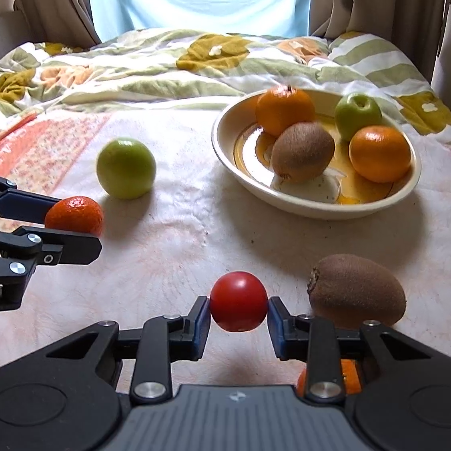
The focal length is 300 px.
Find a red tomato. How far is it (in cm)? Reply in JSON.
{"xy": [237, 296], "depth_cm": 13.4}
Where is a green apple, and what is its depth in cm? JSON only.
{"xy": [126, 166], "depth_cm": 23.1}
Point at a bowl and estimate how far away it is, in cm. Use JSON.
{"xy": [242, 148], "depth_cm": 28.8}
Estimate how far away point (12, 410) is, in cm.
3.9
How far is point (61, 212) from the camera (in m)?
0.15
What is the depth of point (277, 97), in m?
0.27
